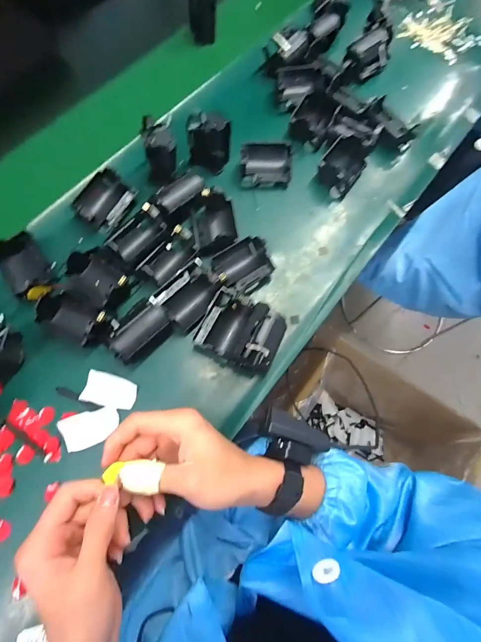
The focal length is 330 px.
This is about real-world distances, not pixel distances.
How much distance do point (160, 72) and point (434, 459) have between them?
960 mm

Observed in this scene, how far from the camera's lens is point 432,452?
2.609 feet

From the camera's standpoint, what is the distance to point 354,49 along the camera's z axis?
0.509 m

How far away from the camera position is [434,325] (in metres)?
1.185

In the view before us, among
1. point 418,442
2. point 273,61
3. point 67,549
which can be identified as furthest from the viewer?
point 418,442

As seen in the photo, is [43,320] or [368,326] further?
[368,326]

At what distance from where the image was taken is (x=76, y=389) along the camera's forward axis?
35.9 centimetres

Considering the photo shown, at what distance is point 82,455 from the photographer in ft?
1.137

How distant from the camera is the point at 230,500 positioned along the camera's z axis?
0.928ft

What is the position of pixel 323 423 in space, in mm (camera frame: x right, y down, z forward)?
(264, 327, 1052)

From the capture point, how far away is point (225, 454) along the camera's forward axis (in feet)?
0.947

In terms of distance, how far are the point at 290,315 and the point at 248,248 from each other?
10.2cm

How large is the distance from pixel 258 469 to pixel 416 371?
3.419ft

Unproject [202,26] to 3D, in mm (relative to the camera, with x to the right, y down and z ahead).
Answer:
(-62, -483, 541)

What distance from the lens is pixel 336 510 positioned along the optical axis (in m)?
0.317

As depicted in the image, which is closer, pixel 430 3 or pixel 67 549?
pixel 67 549

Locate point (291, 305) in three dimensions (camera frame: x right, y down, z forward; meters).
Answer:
(0.063, -0.019, 0.408)

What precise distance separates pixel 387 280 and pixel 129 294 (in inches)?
22.32

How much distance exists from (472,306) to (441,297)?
2.32 inches

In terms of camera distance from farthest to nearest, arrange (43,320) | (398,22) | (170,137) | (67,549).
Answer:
(398,22), (170,137), (43,320), (67,549)

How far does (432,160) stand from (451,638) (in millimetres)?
566

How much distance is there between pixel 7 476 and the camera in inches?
13.01

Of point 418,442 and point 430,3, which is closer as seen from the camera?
point 430,3
